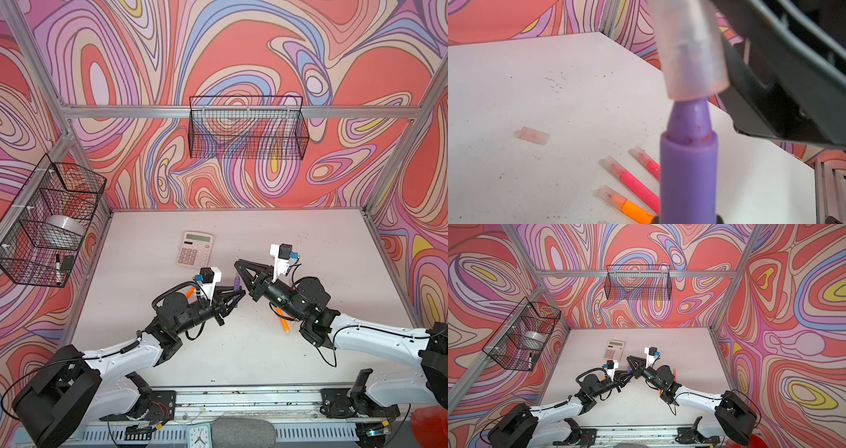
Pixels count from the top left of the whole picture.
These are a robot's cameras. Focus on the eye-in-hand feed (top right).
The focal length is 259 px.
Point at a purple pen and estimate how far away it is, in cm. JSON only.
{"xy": [687, 198], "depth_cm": 6.1}
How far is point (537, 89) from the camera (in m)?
0.469
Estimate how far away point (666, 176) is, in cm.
6.2
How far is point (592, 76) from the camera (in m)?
0.578
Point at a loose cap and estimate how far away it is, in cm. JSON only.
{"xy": [533, 135], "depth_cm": 37.0}
